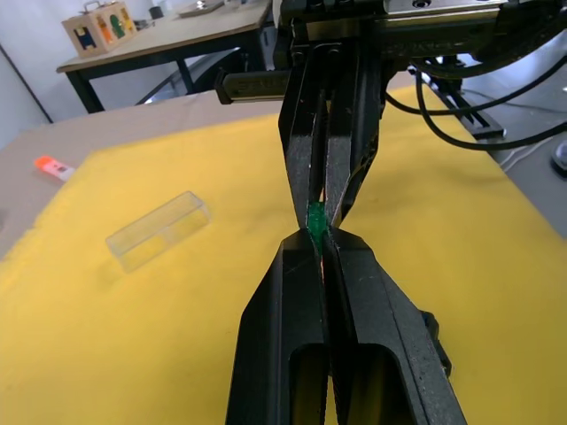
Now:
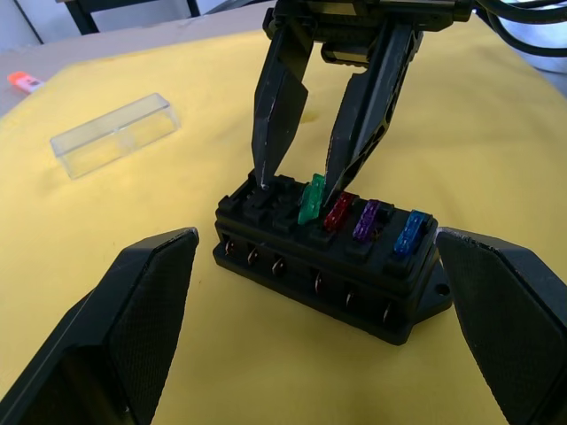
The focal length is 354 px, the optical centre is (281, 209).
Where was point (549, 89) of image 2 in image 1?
[505, 180]
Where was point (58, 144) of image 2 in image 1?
[114, 245]
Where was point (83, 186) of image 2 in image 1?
[139, 279]
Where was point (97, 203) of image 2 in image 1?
[155, 295]
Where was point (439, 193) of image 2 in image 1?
[431, 279]
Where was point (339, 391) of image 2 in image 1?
out of view
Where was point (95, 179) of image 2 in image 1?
[147, 272]
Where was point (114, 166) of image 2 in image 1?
[162, 260]
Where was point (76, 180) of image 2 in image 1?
[131, 273]
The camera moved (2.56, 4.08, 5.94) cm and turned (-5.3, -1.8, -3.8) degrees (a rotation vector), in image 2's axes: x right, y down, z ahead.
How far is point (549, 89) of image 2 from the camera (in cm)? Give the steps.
Same point in image 1: (505, 180)
Lens distortion: small
With the camera's turn undone = (505, 180) rotated by (5.3, 1.8, 3.8) degrees = (526, 162)
Shift in y = 162 - 89 = 73 px
Pixels from centre = 162 - 209 = -47 px
Depth = (focal length * move down - pixels from centre * move ahead) / shift = (354 * 4.08 - (-47) * 5.94) / 73 = (1444.32 - (-279.18)) / 73 = 1723.5 / 73 = 23.6 cm
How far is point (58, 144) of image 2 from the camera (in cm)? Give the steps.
Same point in image 1: (114, 245)
Lens distortion: small
With the camera's turn undone = (114, 245) rotated by (5.3, 1.8, 3.8) degrees = (127, 201)
Shift in x = 127 - 58 = 69 px
Pixels from centre = 127 - 281 = -154 px
Depth = (focal length * move right - pixels from centre * move ahead) / shift = (354 * 2.56 - (-154) * 5.94) / 69 = (906.24 - (-914.76)) / 69 = 1821 / 69 = 26.4 cm
